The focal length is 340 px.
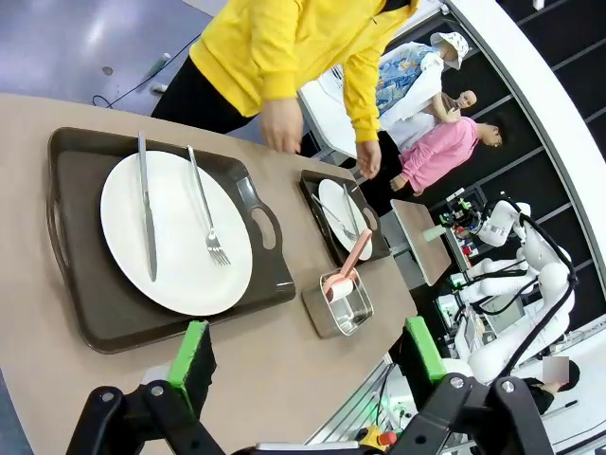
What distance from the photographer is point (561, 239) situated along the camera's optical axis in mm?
3197

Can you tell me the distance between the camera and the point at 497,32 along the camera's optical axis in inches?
122.05

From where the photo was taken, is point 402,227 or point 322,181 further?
point 402,227

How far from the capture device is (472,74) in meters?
3.422

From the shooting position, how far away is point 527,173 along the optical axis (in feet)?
10.898

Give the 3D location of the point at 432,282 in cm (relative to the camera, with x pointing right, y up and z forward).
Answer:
(80.8, -31.1, 202.0)

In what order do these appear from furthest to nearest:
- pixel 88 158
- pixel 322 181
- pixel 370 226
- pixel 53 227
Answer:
pixel 370 226 > pixel 322 181 > pixel 88 158 > pixel 53 227

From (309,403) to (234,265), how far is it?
26.0cm

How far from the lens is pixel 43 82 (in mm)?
1205

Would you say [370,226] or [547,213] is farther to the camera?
[547,213]

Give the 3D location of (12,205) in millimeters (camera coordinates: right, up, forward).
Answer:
(-321, 31, 284)

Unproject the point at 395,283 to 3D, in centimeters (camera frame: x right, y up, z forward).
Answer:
(30.9, -16.9, 110.3)

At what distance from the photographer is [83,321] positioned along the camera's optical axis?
0.305 meters

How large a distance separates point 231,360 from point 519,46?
4.330 metres

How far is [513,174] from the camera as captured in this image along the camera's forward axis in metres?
3.419

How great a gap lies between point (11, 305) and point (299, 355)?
0.450 meters

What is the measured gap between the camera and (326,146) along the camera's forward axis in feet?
4.501

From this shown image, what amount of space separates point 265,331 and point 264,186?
0.327 m

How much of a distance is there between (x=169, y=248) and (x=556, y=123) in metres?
4.094

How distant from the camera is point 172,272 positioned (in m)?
0.429

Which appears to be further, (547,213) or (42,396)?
(547,213)

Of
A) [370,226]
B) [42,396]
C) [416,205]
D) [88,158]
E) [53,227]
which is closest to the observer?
[42,396]

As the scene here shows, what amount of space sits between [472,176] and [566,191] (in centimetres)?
117.6
